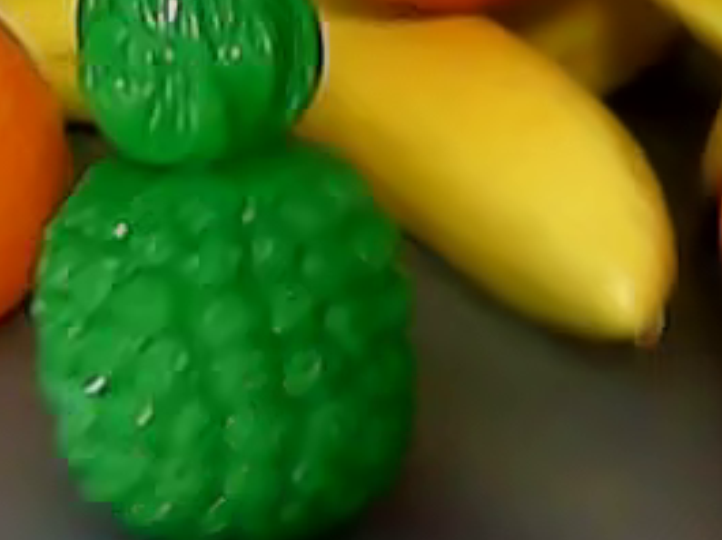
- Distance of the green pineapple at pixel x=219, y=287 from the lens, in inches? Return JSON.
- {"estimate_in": 7.4}
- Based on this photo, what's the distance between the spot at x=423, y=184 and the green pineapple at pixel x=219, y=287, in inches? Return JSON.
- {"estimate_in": 3.8}
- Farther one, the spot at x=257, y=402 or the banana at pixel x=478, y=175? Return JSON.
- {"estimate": "banana at pixel x=478, y=175"}
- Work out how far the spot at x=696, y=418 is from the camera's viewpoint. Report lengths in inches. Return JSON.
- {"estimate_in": 9.5}
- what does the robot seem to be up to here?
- it may be about to pick up one of the items in front of it, but no grasp is visible yet.
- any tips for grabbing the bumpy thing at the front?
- close the gripper around the sides of its wide body and keep clear of the things right behind it.
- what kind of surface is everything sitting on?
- it looks like a plain, dark greyish surface.
